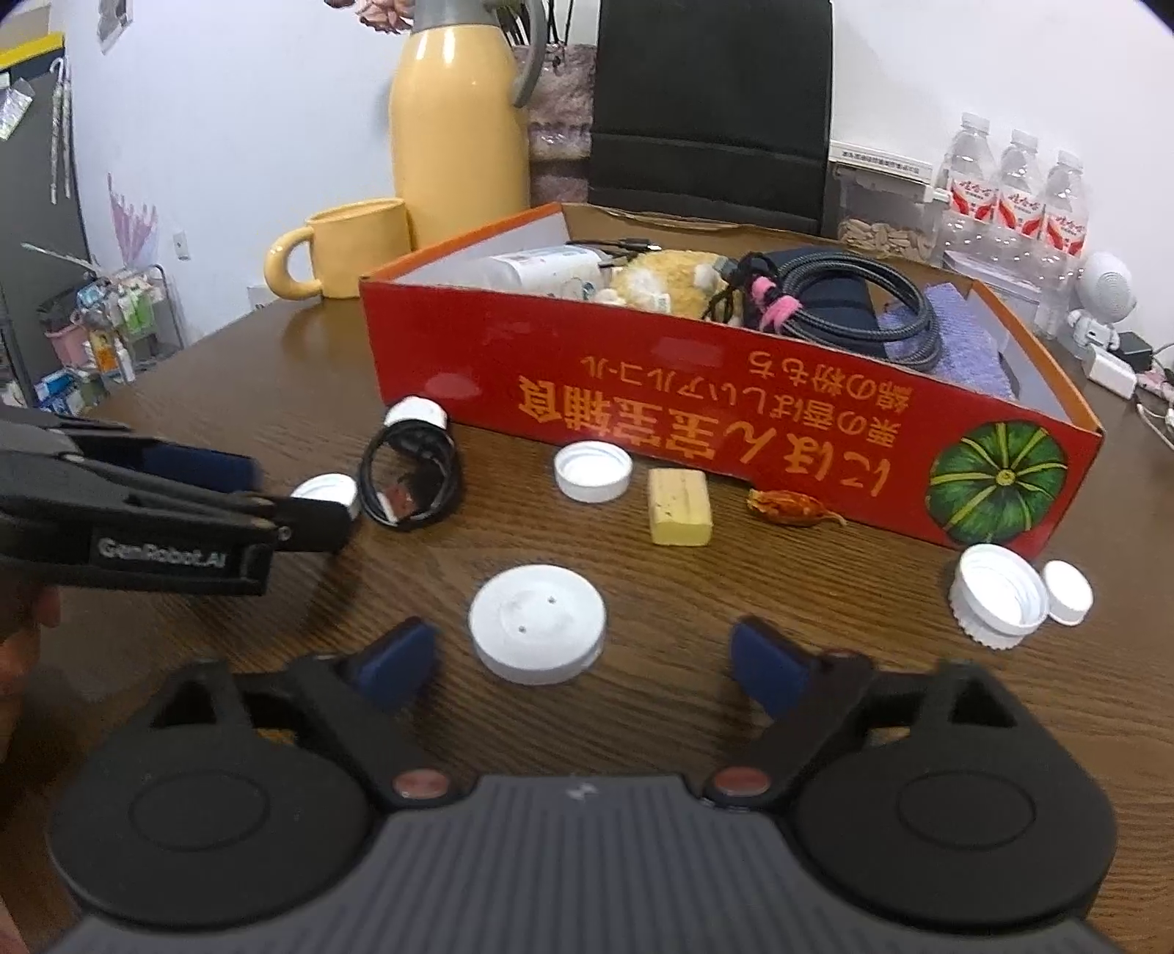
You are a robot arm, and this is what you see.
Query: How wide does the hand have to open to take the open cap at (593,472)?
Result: 1.2 inches.
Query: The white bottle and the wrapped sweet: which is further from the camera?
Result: The white bottle.
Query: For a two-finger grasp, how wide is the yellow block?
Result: 0.9 inches.
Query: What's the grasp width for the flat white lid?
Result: 1.6 inches.
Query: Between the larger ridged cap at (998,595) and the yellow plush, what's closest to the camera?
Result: The larger ridged cap.
